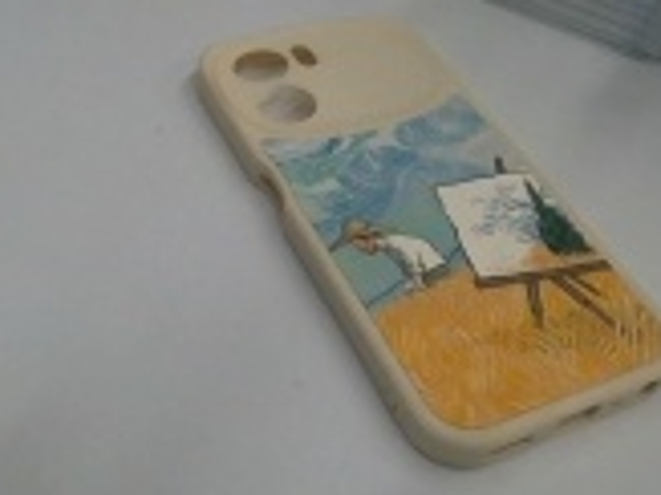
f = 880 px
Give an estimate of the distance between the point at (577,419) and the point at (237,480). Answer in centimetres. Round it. 9 cm
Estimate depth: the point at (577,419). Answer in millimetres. 226 mm, roughly.
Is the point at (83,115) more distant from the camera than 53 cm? Nope.
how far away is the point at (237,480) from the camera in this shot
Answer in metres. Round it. Estimated at 0.20 m.
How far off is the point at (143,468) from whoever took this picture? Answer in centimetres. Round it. That's 20 cm.
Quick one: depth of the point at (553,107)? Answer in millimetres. Its depth is about 317 mm.
